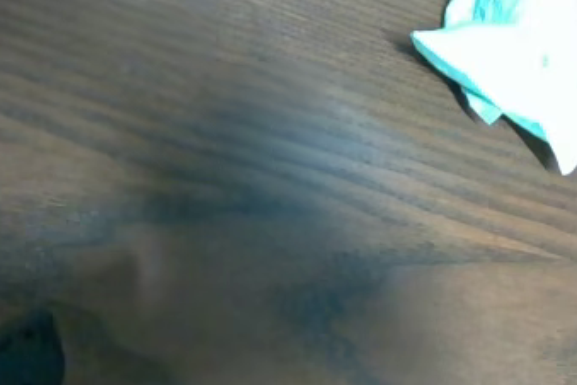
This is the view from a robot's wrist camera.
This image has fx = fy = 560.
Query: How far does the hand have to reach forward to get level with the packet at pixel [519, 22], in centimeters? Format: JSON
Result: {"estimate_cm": 15.1}
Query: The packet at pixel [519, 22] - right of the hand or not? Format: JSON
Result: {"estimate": true}
